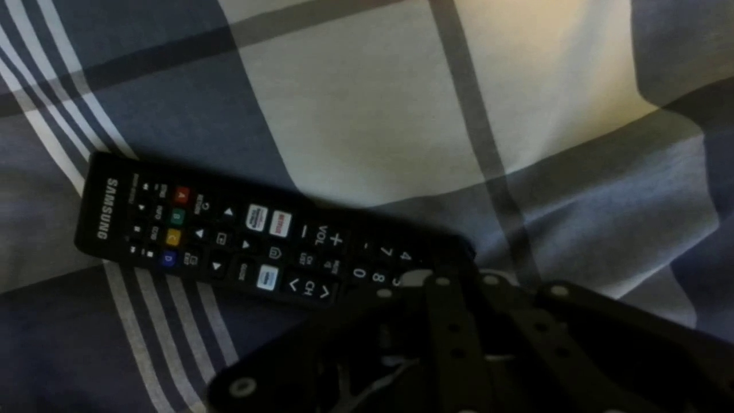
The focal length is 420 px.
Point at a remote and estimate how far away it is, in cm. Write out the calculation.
Position in the image: (252, 232)
Edge pixels: (262, 294), (286, 190)
Size in the image = √((286 - 262)² + (294 - 190)²) = 107 px
Actual size ≈ 4.5 cm
Distance from the camera = focal length · actual size / size in the image = 420 · 4.5 / 107 = 17.7 cm
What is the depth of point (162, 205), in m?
0.171
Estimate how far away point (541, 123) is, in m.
0.170
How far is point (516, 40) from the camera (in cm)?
16.6
